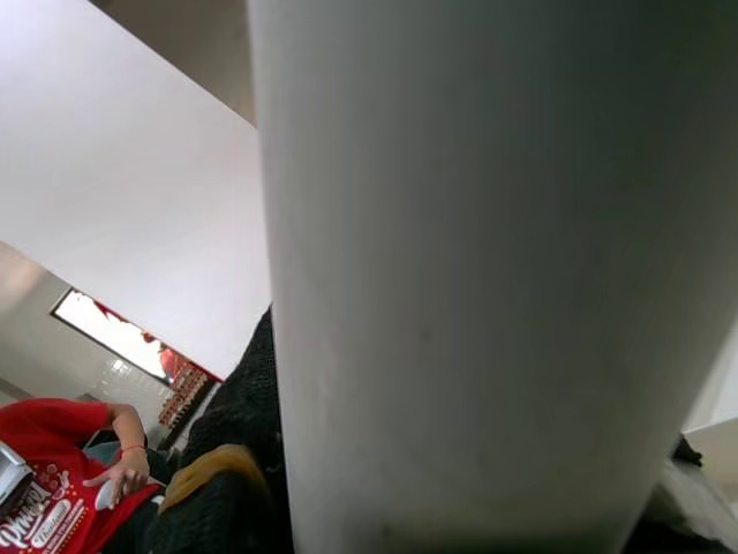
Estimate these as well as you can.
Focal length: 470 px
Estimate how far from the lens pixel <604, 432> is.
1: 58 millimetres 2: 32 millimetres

1

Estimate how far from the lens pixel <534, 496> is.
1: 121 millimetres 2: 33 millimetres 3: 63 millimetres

3

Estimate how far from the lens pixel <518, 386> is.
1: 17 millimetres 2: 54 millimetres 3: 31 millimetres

2

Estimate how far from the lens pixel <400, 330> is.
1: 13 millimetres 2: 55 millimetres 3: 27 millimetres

2

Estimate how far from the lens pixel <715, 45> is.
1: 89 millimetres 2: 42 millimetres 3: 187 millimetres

2

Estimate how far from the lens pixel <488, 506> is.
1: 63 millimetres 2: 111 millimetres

1

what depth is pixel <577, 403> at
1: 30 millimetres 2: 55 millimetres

2

